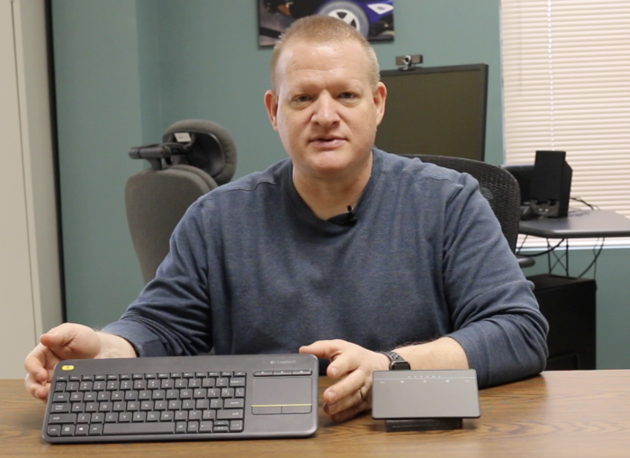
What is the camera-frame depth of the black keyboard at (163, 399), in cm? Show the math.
Edges: (47, 401), (318, 394)
True size across the view ≈ 36.8 cm
Apparent size = √((318 − 47)² + (401 − 394)²) = 271 px
Focal length ≈ 760 px
Distance from the camera = focal length × true size ÷ apparent size = 760 × 36.8 ÷ 271 = 103.2 cm
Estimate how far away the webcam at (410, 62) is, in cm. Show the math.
Edges: (395, 62), (423, 61)
True size across the view ≈ 10.3 cm
Apparent size = √((423 − 395)² + (62 − 61)²) = 28 px
Distance from the camera = focal length × true size ÷ apparent size = 760 × 10.3 ÷ 28 = 279.6 cm
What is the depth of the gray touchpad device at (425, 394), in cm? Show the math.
Edges: (371, 395), (478, 393)
True size across the view ≈ 14.2 cm
Apparent size = √((478 − 371)² + (395 − 393)²) = 107 px
Distance from the camera = focal length × true size ÷ apparent size = 760 × 14.2 ÷ 107 = 100.9 cm
